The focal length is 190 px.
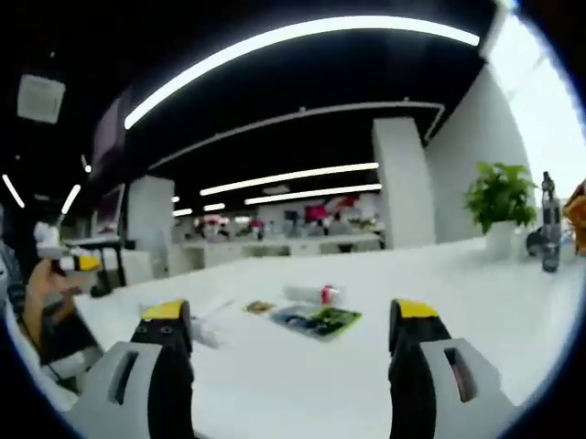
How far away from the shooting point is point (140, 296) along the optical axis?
1.404 ft

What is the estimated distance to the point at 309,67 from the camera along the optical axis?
1.817 meters

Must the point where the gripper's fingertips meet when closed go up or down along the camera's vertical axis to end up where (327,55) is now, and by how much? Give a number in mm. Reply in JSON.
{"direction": "up", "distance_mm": 1918}

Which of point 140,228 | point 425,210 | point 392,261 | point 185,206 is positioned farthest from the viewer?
point 185,206

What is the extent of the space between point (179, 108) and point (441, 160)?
4.693m

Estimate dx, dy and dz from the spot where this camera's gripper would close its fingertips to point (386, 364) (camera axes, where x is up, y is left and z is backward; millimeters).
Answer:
(-126, -107, -40)

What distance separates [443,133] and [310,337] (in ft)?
13.027

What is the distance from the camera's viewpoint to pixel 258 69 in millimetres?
1823

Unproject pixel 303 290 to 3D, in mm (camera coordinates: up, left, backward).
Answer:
(-175, -30, -450)

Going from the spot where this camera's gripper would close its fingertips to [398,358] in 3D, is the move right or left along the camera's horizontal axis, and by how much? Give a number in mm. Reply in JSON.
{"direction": "right", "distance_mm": 34}

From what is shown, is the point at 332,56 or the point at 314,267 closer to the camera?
the point at 314,267

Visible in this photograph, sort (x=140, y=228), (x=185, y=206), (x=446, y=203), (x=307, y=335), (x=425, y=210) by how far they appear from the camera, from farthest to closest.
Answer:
(x=185, y=206) > (x=140, y=228) > (x=446, y=203) > (x=425, y=210) > (x=307, y=335)

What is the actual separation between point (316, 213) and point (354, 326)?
486.6 cm

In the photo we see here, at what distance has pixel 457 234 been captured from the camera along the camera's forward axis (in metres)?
2.469

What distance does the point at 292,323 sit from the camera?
0.320m

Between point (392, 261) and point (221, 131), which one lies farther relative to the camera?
point (221, 131)

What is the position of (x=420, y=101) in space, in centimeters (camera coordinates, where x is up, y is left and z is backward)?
(177.2, -196.5, -206.7)

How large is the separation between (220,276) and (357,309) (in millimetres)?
601

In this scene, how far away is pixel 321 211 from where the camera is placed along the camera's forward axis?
5.066 m

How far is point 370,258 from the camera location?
899 mm

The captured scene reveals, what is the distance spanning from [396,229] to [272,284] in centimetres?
250.7

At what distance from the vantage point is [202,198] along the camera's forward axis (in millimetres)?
5304

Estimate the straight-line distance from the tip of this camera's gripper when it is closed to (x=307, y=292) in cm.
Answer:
33.9

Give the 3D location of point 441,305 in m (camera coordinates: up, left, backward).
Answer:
(-0.173, -0.299, -0.271)

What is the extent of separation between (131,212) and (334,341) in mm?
4959

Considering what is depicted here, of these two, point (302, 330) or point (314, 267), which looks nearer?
point (302, 330)

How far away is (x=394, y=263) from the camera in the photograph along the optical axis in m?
0.705
